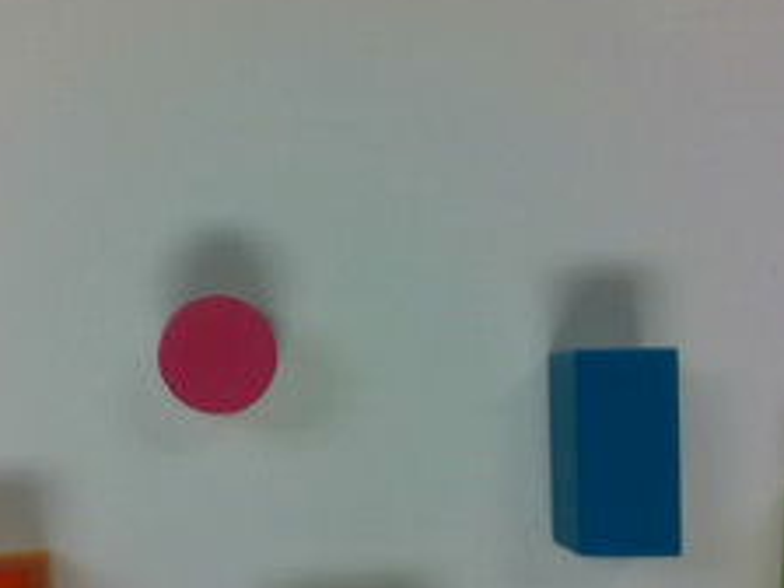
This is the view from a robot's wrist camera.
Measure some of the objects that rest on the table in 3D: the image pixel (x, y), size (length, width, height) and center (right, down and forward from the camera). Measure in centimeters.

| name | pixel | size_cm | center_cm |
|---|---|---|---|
| blue rectangular block | [614, 414] | [5.8, 3.3, 2.7] | [6.4, 4.6, 32.7] |

